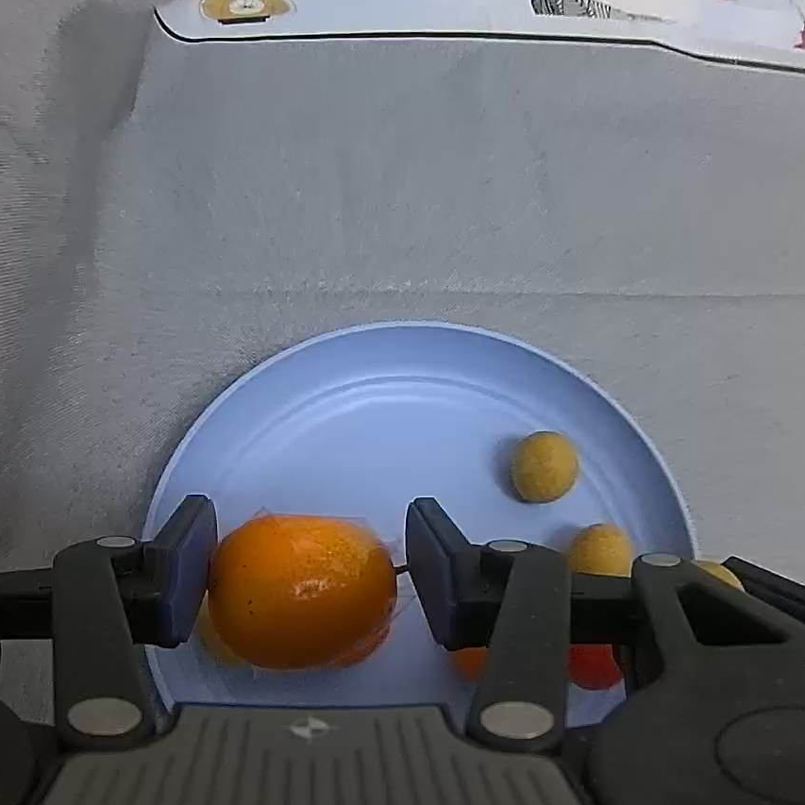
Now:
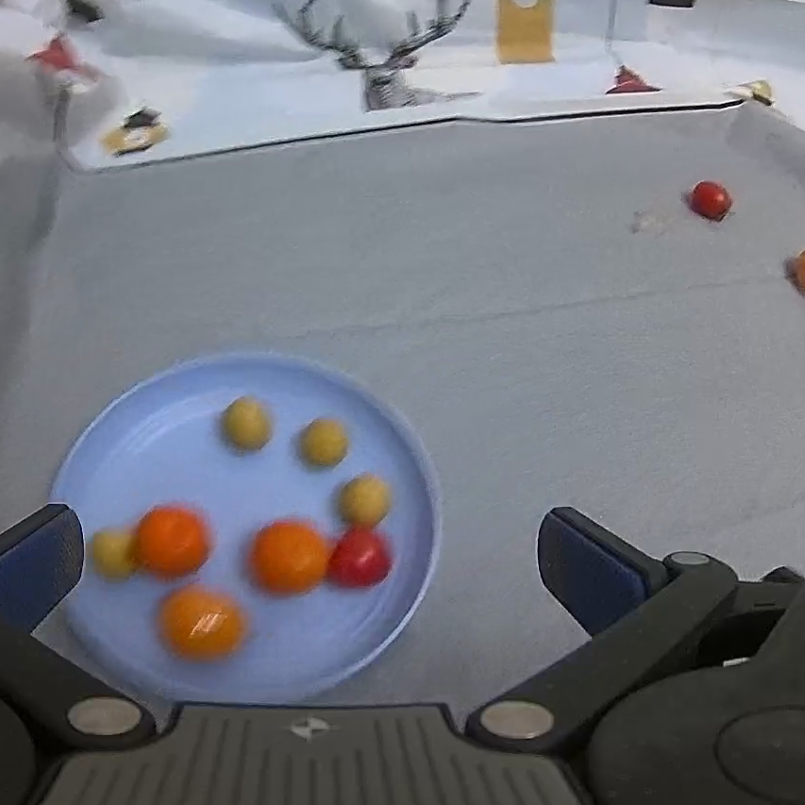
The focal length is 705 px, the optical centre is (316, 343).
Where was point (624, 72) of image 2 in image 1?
out of view
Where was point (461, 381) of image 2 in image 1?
[687, 383]
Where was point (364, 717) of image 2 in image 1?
on the gripper
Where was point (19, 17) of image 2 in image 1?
out of view
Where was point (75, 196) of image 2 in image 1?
[167, 69]
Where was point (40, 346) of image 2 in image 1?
[115, 272]
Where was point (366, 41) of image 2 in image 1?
out of view
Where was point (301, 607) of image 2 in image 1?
hidden
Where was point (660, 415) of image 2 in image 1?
out of view
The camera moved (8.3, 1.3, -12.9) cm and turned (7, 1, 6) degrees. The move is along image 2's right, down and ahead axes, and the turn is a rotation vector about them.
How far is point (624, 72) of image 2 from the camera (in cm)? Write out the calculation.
Same point in image 1: out of view, so can't triangulate
Depth ≈ 63.7 cm
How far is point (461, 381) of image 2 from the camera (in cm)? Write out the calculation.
Same point in image 1: (687, 383)
Lens distortion: too large to triangulate
Depth ≈ 42.7 cm
